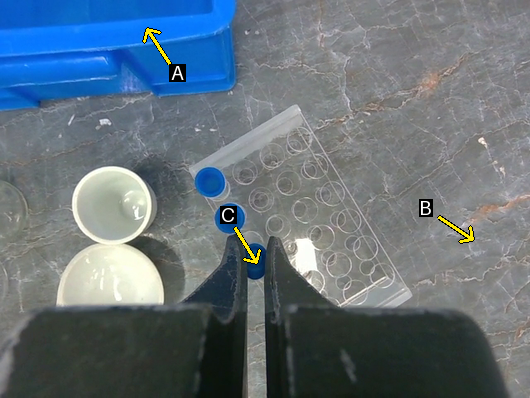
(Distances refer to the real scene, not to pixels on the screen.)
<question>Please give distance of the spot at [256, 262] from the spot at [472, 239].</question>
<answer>7.5 in.</answer>
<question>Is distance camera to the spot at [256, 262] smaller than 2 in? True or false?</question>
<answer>False.</answer>
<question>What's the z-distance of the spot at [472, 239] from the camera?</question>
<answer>8.9 in.</answer>
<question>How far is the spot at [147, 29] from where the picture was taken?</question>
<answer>5.5 in.</answer>
